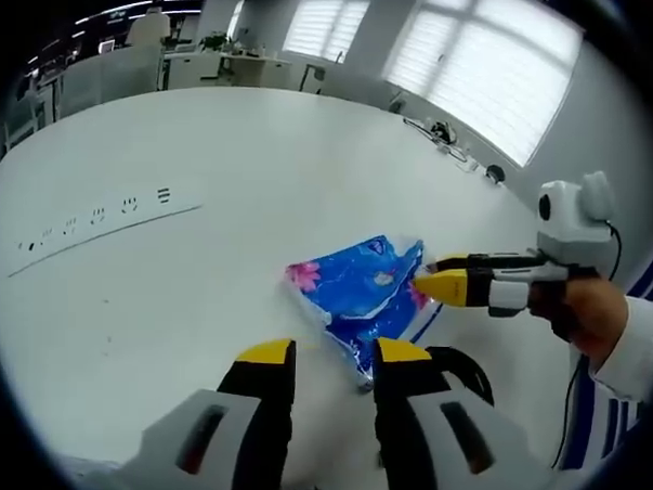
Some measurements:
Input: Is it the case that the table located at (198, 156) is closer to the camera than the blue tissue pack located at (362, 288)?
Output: no
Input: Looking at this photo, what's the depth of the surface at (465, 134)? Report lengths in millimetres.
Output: approximately 1578 mm
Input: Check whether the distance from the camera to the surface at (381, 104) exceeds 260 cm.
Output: no
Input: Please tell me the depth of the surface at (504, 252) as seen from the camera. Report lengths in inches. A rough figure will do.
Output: approximately 15 in
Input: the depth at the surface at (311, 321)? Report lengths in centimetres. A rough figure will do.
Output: approximately 17 cm
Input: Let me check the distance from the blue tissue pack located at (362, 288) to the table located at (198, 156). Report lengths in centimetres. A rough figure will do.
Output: approximately 27 cm
